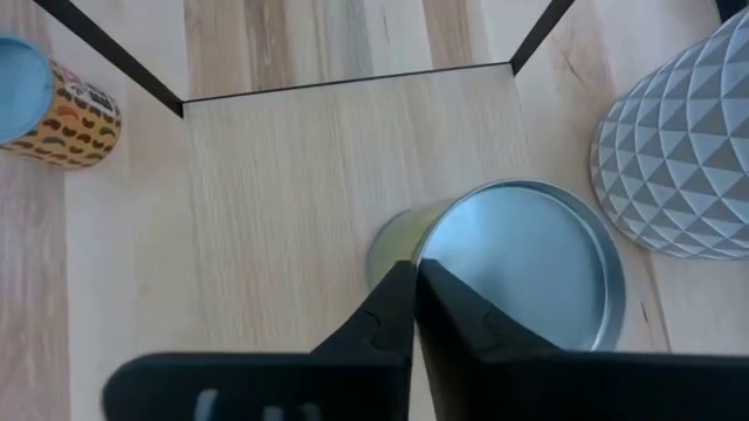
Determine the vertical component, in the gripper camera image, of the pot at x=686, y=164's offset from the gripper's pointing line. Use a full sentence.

The TCP, moving up or down in the tool frame to center on the pot, needs to go 0.5in up.

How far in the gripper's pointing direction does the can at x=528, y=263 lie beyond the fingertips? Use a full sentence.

The gripper's remaining advance to be level with the can is 0.5in.

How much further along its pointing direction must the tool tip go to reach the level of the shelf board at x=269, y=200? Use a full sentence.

The approach depth from the fingertips to the shelf board is about 4.4in.

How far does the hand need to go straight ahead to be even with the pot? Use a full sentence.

The approach depth from the fingertips to the pot is about 3.6in.

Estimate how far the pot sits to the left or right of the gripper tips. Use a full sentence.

Compared with the fingertips, the pot sits off to the side by 5.6in to the right.

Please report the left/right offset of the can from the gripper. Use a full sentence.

Centering the tool tip on the can calls for a sideways translation of 1.5in to the right.

